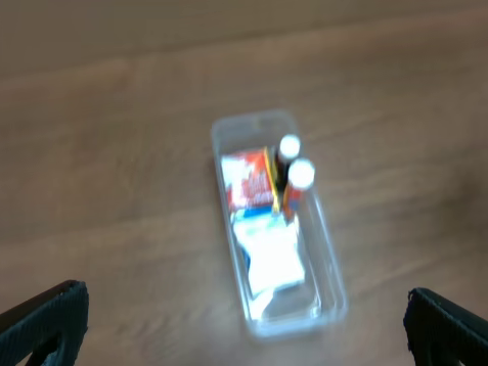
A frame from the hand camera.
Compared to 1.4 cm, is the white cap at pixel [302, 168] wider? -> yes
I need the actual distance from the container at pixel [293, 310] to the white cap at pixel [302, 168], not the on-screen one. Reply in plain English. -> Looks like 22.0 cm.
